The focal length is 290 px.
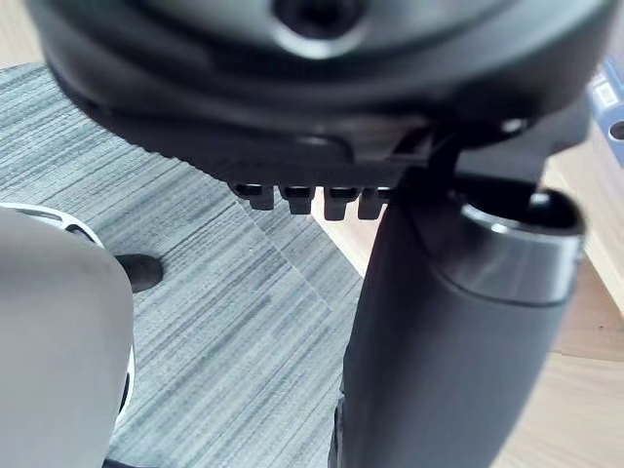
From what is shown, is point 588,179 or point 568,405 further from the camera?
point 568,405

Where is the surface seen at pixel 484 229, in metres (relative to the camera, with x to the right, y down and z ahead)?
(0.022, -0.003, 0.040)

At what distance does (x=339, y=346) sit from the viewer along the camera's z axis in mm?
662

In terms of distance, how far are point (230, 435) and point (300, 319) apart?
250 mm

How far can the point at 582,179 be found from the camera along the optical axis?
28.7cm

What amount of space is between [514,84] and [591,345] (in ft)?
1.52

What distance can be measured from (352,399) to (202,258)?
562mm

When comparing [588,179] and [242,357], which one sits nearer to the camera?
[588,179]

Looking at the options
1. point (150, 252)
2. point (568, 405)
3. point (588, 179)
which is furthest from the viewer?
point (150, 252)

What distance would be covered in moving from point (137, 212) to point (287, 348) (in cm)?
39.0

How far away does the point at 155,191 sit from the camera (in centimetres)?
54.7

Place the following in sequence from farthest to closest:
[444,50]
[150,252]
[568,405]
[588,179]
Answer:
[150,252] → [568,405] → [588,179] → [444,50]

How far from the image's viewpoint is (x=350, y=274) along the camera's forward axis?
2.287 ft

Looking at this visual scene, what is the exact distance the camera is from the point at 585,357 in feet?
1.26

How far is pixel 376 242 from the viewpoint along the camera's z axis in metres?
0.06

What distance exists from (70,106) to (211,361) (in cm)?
52.1

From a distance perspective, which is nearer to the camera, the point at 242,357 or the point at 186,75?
the point at 186,75

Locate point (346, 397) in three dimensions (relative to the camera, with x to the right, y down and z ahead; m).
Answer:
(0.005, 0.032, 0.063)

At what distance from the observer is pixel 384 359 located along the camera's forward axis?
0.05 m

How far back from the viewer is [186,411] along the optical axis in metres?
0.53

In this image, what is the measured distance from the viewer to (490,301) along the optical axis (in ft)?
0.14

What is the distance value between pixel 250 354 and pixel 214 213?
0.29 m

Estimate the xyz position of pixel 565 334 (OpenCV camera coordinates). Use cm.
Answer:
(31.3, 11.1, 37.4)
